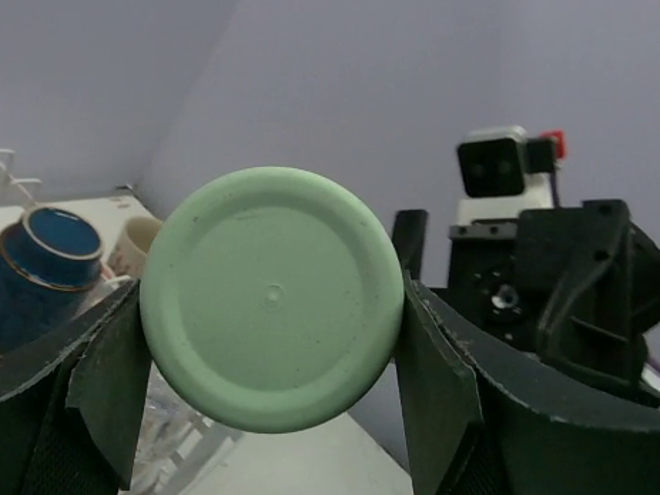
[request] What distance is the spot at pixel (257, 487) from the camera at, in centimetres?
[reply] 67
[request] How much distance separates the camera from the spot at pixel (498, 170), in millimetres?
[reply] 364
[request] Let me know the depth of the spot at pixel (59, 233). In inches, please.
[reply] 13
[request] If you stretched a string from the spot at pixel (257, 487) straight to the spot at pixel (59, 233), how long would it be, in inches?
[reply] 18
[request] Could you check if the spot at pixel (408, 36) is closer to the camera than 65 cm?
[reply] No.
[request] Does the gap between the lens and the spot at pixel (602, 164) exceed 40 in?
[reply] No.
